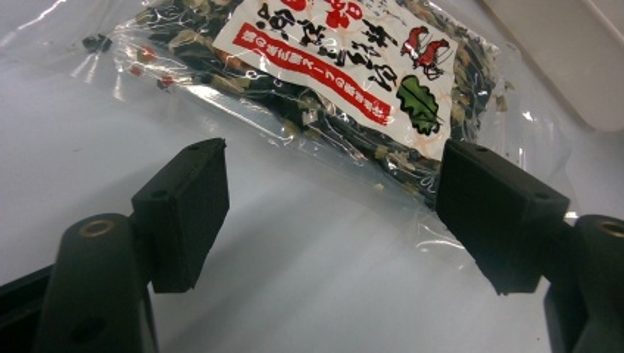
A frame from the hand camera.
Is the spot at (x=177, y=336) more than 5cm from where the picture was taken? Format: JSON
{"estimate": true}
What's the depth to the spot at (x=601, y=77) in centimetres? No need to be exact. Format: JSON
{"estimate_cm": 22}
What's the distance from my viewpoint to the spot at (x=273, y=55) in centimetres? No need to be exact. Format: JSON
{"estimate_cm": 14}
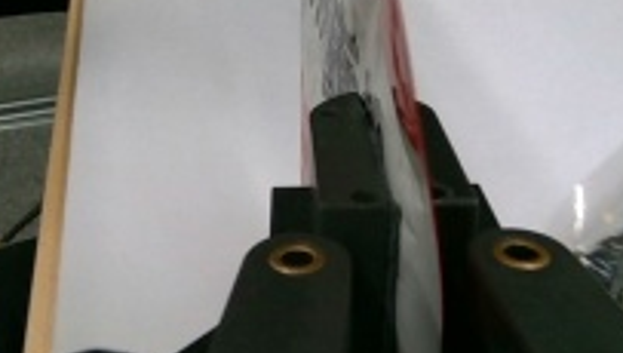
Is the spot at (x=326, y=262) more than 4cm from where the picture was taken? Format: JSON
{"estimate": true}
What's the depth to the spot at (x=566, y=197) in centimetres? No need to be exact. Format: JSON
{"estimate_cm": 29}
What's the distance from my viewpoint to the spot at (x=618, y=204) in centimetres? No need to be exact. Format: JSON
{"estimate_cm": 26}
